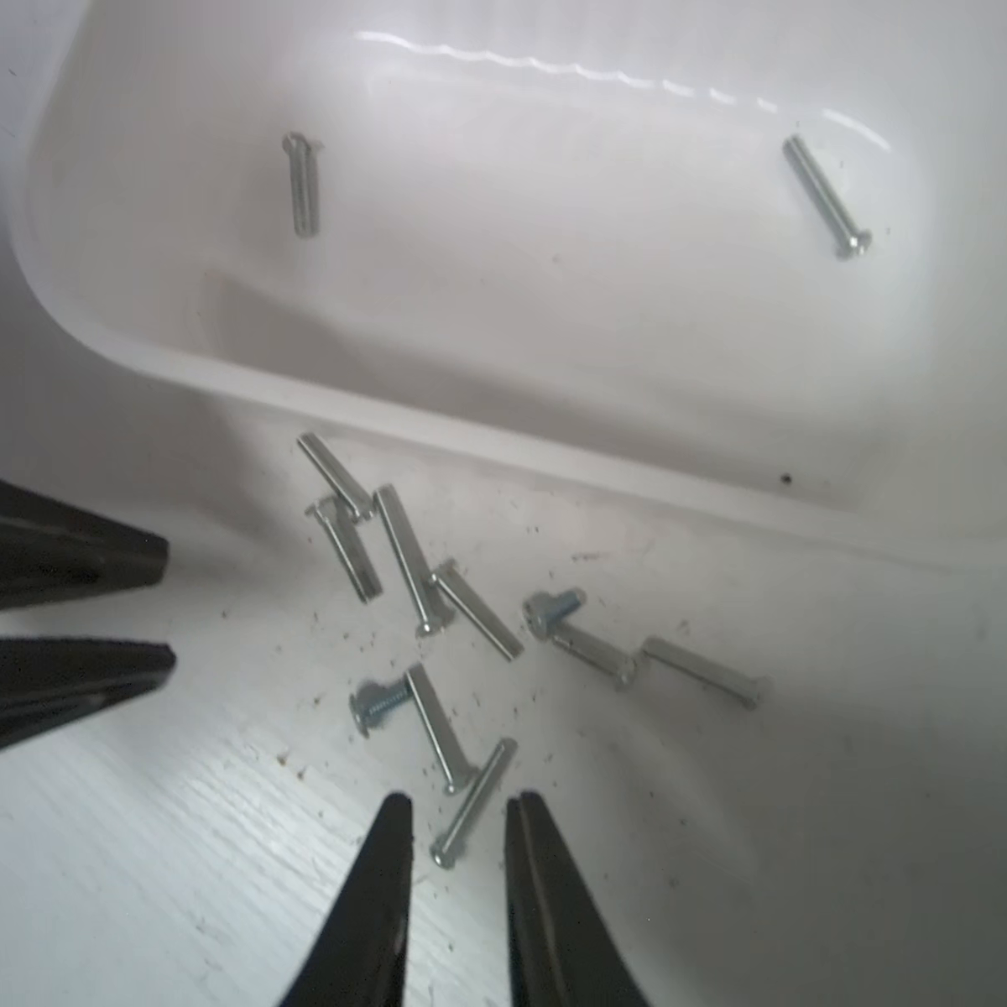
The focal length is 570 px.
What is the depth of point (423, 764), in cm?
16.1
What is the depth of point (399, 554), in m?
0.169
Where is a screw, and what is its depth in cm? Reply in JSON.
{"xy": [373, 697], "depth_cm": 16.5}
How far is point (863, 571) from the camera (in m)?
0.168
